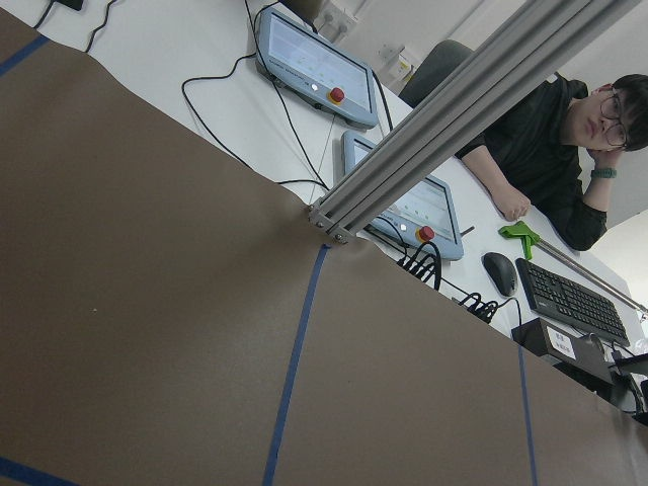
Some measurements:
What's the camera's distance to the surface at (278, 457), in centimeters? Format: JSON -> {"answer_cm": 44.0}
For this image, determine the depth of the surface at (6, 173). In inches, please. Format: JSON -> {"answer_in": 16.6}
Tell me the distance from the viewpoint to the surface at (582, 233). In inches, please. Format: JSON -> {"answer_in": 54.8}
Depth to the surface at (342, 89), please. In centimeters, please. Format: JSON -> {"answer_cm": 102.9}
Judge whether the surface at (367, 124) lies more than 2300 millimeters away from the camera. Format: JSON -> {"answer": false}
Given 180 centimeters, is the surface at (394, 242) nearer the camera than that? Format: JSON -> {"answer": true}
